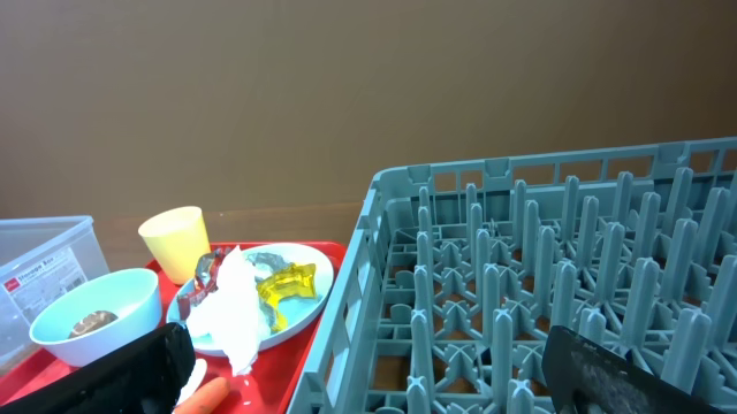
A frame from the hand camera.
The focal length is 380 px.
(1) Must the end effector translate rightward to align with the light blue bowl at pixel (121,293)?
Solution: no
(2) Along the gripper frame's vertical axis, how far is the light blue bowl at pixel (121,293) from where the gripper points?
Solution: Move 198 mm down.
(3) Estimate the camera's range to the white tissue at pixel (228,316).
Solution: Somewhere near 340 mm.
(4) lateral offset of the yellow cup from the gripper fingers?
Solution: It's 229 mm left.
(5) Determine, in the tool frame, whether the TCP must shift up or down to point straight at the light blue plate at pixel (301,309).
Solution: Move down.
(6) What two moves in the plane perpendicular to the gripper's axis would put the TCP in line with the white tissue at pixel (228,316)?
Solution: The gripper should go 126 mm left and 163 mm down.
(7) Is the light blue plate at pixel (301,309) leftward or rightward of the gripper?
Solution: Hmm, left.
